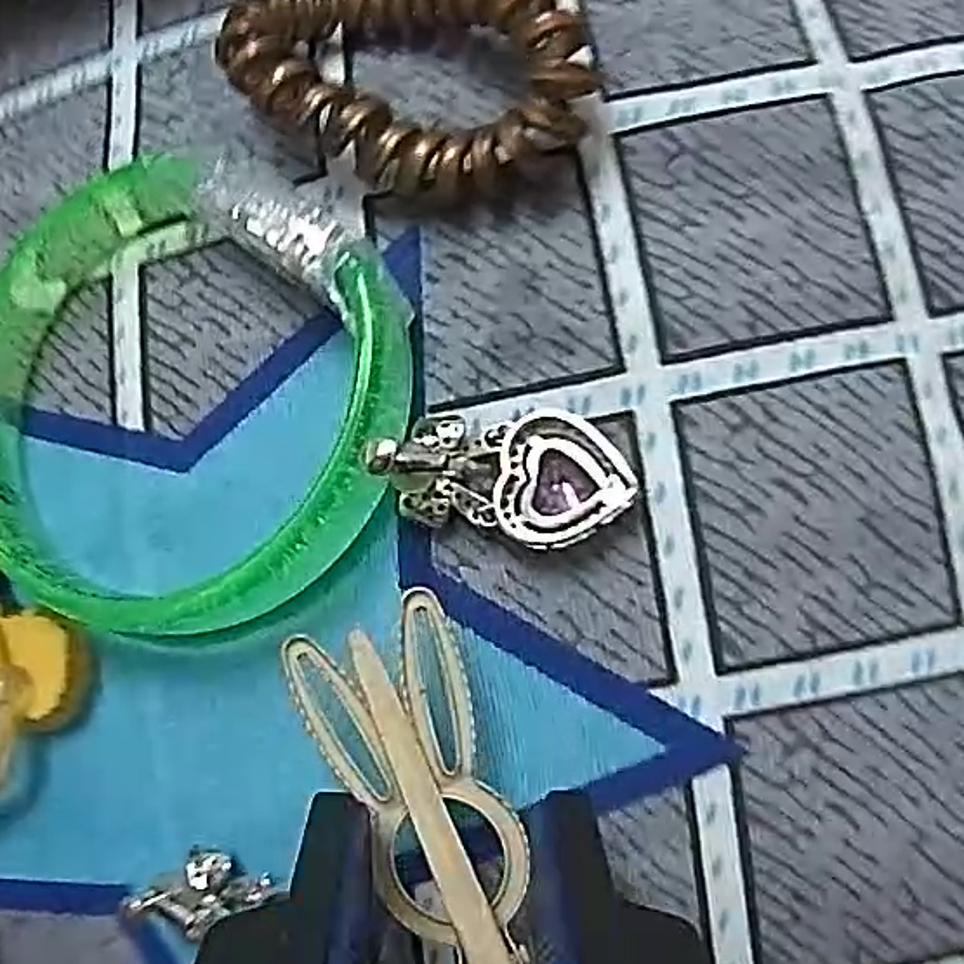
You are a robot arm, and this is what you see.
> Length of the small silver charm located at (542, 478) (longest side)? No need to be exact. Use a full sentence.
Tip to tip, the small silver charm located at (542, 478) measures about 3 cm.
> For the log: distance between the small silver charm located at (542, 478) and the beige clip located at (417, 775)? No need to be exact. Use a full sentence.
A straight line from the small silver charm located at (542, 478) to the beige clip located at (417, 775) would be 4 cm long.
